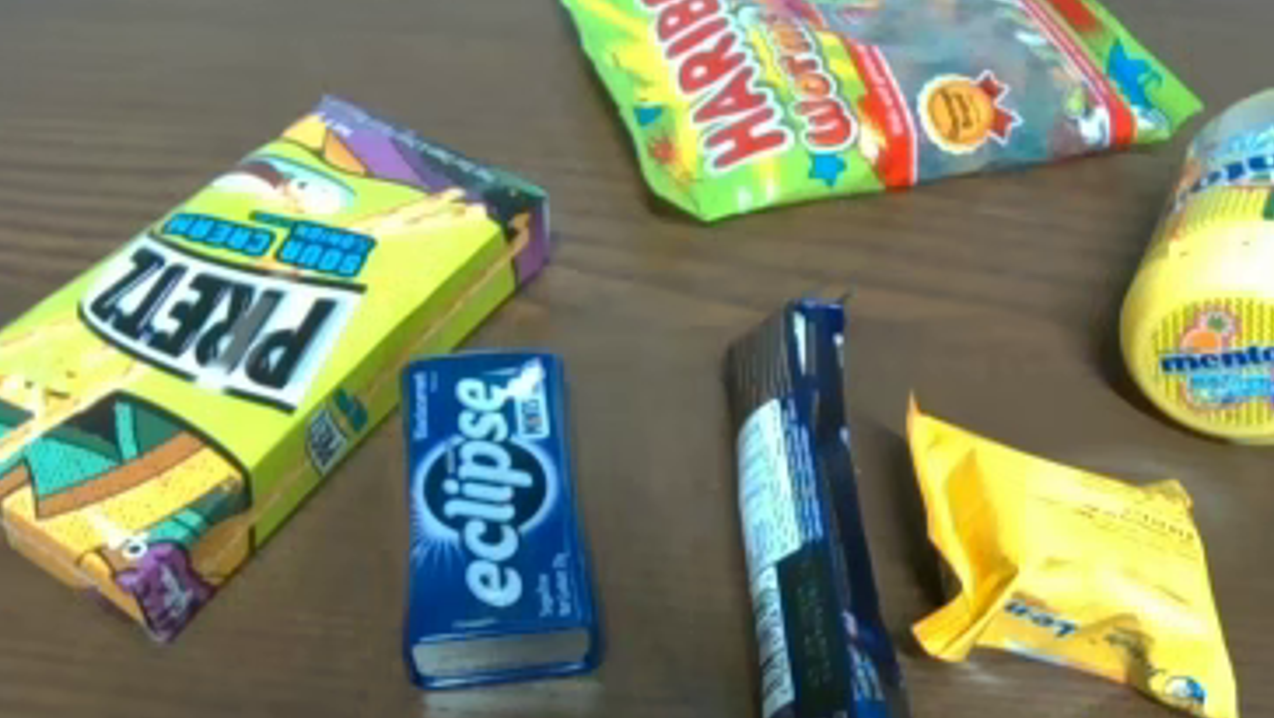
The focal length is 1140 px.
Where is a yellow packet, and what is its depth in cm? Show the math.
Location: (1065, 544)
Edge pixels: (1046, 661), (1102, 477)
Size in the image = √((1102 - 1046)² + (661 - 477)²) = 192 px
Actual size ≈ 4.0 cm
Distance = focal length × actual size / size in the image = 1140 × 4.0 / 192 = 23.8 cm
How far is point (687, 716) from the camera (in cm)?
23.8
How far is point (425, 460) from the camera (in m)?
0.251
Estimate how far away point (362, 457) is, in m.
0.281
